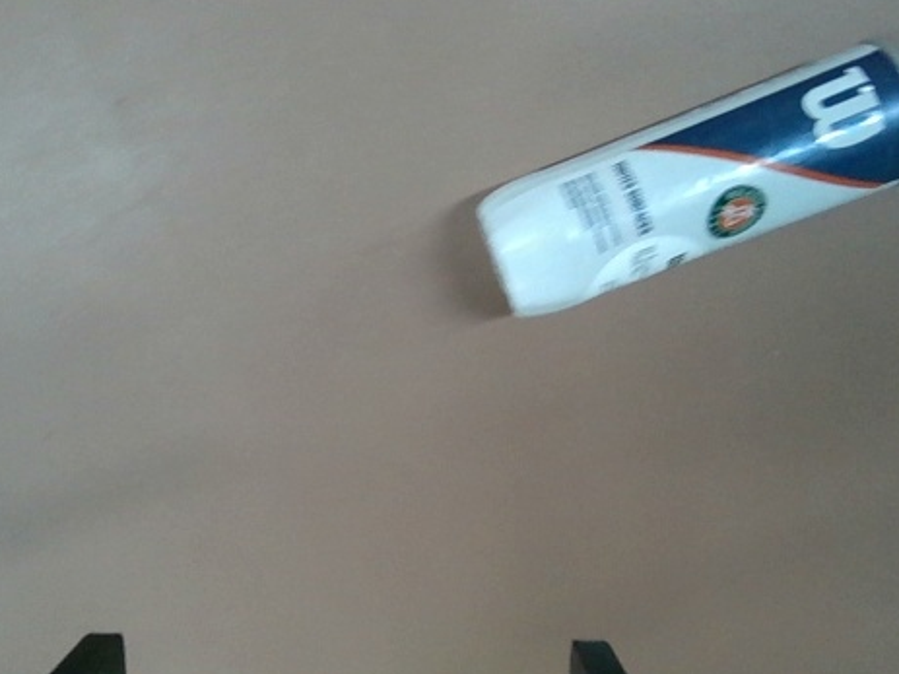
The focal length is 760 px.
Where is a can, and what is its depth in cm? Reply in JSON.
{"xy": [828, 133], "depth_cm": 35.8}
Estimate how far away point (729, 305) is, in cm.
46.3
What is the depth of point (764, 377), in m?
0.48
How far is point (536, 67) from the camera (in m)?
0.41
